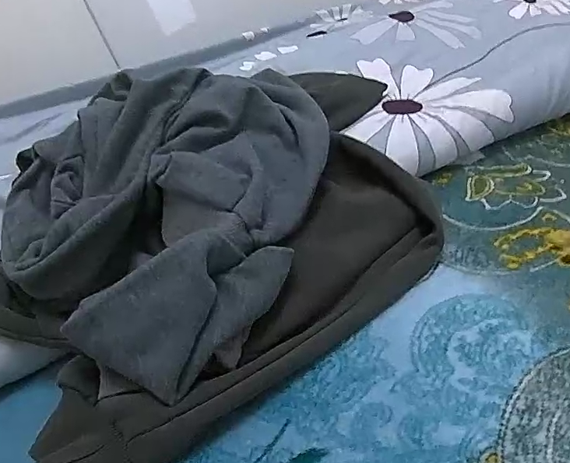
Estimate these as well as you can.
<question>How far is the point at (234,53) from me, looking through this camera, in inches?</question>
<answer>38.5</answer>
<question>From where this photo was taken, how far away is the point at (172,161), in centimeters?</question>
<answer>30.1</answer>
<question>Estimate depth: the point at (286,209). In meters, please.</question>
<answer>0.306</answer>
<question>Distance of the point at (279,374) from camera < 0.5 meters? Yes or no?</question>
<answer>Yes</answer>
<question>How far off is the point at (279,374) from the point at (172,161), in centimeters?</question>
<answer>15.0</answer>
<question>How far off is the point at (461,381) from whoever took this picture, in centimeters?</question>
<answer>22.2</answer>
